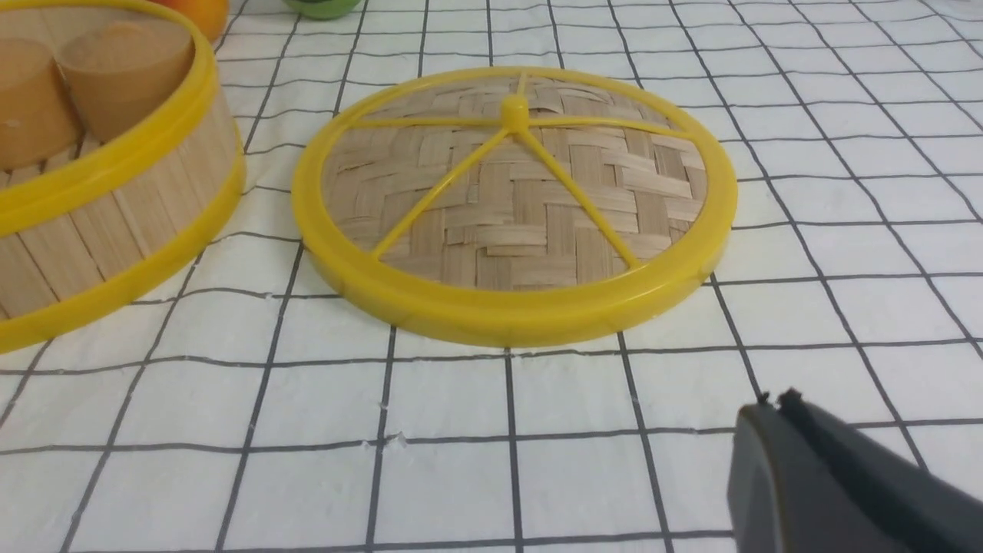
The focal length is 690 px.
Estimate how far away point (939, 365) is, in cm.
28.2
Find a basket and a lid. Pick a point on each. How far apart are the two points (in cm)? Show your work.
Basket: at (100, 222), depth ≈ 29.3 cm
Lid: at (514, 199), depth ≈ 32.2 cm
Gap across the image ≈ 17.5 cm
Depth gap = 32.2 - 29.3 = 2.9 cm
Distance = √(gap across the image² + depth gap²) = √(17.5² + 2.9²) = 17.7 cm
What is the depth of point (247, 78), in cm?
47.8
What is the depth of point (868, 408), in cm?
26.8
